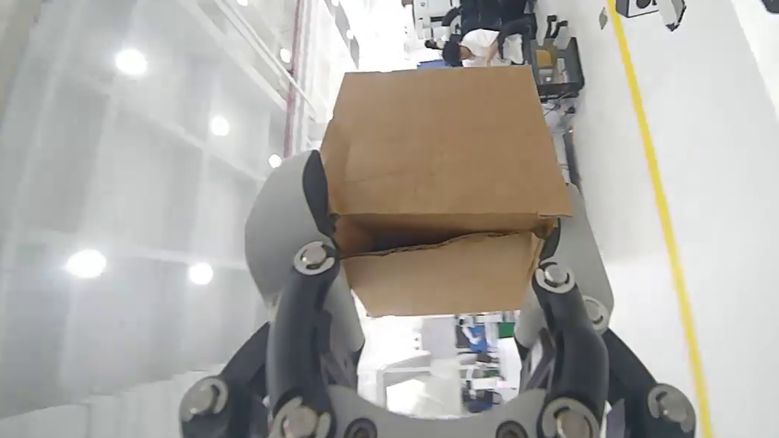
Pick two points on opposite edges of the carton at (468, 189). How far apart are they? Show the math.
True span ≈ 7.3 cm
Edge pixels: (328, 198), (566, 183)
Span in the image = √((566 - 328)² + (198 - 183)²) = 238 px
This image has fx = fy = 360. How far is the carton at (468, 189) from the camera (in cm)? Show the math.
Depth = focal length × true span / span in the image = 360 × 7.3 / 238 = 11.0 cm
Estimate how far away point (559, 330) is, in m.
0.078
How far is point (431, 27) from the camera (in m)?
4.612
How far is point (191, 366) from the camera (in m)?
5.335
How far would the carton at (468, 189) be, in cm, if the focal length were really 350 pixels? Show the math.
Depth = focal length × true span / span in the image = 350 × 7.3 / 238 = 10.7 cm
